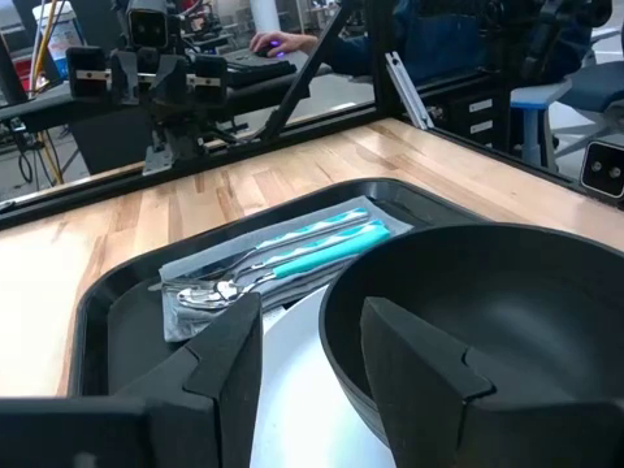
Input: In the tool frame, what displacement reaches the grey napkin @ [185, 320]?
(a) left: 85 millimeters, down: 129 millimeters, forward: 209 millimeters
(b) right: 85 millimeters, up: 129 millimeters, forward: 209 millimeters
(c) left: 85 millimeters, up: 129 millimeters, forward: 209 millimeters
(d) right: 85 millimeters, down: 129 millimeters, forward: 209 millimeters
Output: (a)
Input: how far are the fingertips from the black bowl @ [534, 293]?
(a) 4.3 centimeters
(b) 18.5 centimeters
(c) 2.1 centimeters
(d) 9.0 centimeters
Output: (b)
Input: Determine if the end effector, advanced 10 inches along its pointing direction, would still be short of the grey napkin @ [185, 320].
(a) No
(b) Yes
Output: (a)
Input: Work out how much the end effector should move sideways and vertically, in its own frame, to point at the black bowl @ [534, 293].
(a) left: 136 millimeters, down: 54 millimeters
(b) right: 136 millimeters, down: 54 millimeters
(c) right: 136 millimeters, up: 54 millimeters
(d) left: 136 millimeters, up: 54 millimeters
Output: (b)
